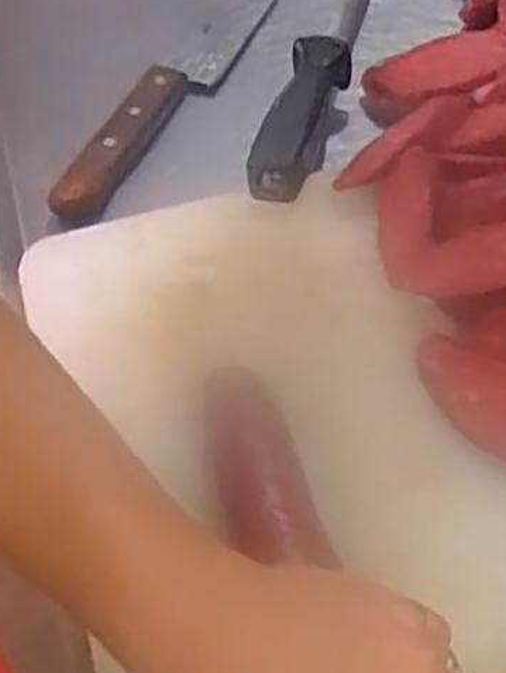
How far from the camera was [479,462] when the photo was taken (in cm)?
43.6

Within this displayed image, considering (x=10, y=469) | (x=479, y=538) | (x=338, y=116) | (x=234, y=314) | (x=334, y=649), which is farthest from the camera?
(x=338, y=116)

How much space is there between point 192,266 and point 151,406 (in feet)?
0.30

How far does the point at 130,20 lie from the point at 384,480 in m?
0.41

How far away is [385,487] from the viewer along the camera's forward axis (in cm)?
43.8

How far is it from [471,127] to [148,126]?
19.7 centimetres

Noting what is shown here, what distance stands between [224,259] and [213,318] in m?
0.04

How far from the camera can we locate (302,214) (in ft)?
1.75

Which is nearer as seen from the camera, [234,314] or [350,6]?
[234,314]

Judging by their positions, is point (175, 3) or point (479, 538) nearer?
point (479, 538)

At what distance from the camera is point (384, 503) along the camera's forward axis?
0.43 metres

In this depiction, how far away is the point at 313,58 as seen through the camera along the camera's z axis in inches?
23.11

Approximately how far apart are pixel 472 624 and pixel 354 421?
10.6 centimetres

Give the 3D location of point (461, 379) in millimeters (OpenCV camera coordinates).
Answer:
(96, 20, 451)

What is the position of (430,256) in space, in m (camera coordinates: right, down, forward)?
(0.089, -0.040, 0.492)

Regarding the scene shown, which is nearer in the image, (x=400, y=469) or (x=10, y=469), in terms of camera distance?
(x=10, y=469)

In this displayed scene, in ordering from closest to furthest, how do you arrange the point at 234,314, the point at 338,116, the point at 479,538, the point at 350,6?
1. the point at 479,538
2. the point at 234,314
3. the point at 338,116
4. the point at 350,6

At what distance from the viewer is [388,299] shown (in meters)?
0.49

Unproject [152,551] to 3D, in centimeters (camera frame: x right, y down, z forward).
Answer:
(-3.2, 7.0, 32.7)

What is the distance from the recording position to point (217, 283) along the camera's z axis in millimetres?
508

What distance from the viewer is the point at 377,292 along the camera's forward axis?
494 millimetres

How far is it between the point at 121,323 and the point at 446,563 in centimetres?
19.8

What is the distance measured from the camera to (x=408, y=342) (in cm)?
47.4
